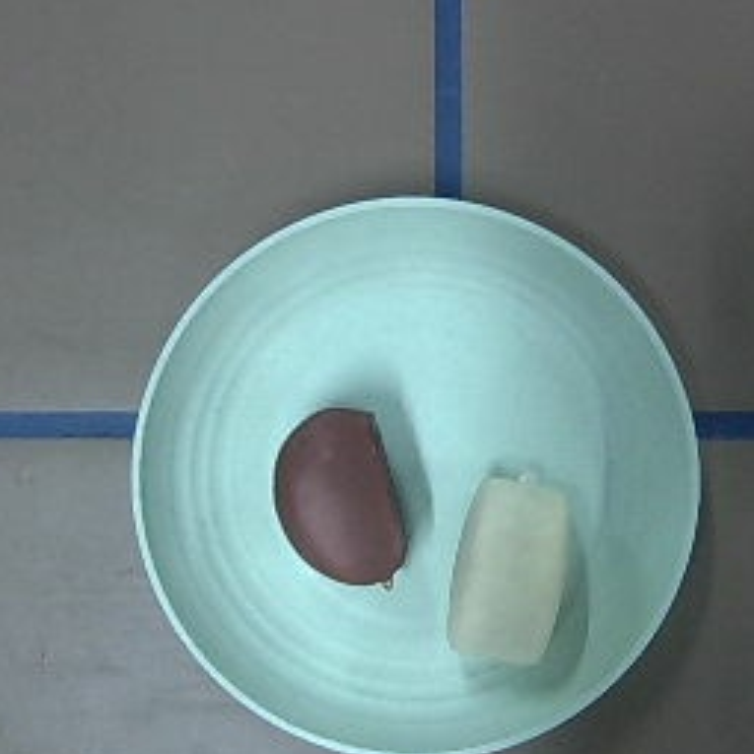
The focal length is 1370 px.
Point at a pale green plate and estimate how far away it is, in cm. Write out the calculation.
Pixel: (442, 314)
Endpoints: (134, 479), (699, 479)
Size in the image = 699 − 134 = 565 px
Actual size ≈ 20.0 cm
Distance from the camera = focal length × actual size ÷ size in the image = 1370 × 20.0 ÷ 565 = 48.5 cm
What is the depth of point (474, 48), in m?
0.50
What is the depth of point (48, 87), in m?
0.51
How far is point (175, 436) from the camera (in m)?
0.49
